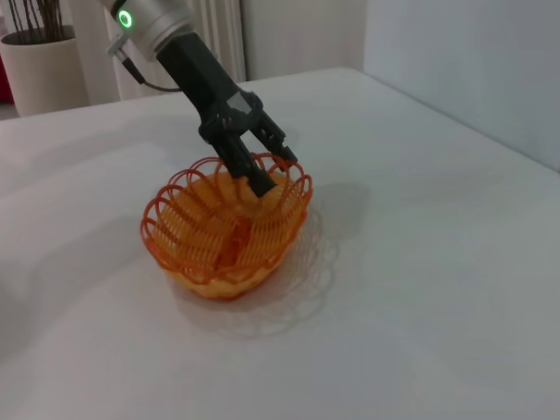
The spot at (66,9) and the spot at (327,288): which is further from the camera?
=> the spot at (66,9)
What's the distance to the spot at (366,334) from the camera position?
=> 14.5 inches
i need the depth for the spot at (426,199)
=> 20.6 inches
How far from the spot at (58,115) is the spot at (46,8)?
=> 57.3 inches
